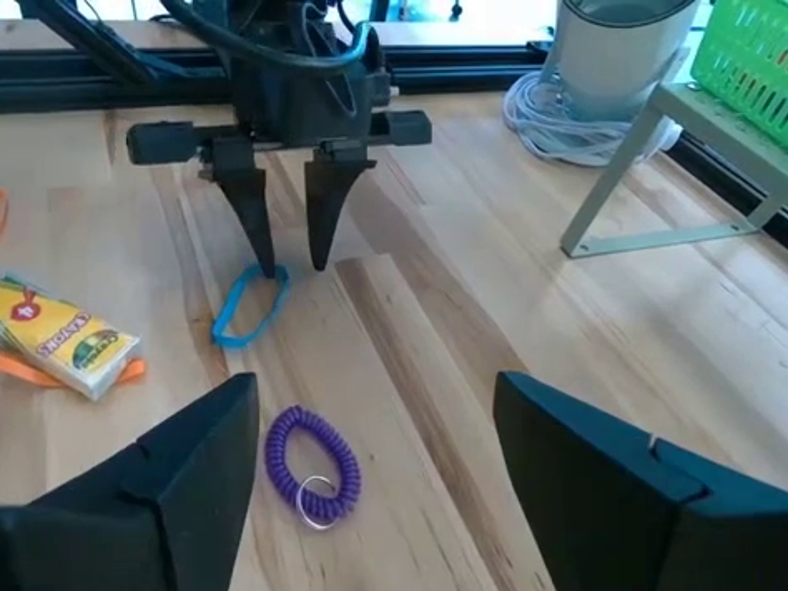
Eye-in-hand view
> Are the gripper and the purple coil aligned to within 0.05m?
no
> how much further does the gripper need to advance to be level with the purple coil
approx. 0.11m
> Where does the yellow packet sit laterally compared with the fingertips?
left 0.17m
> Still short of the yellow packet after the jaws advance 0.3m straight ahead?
no
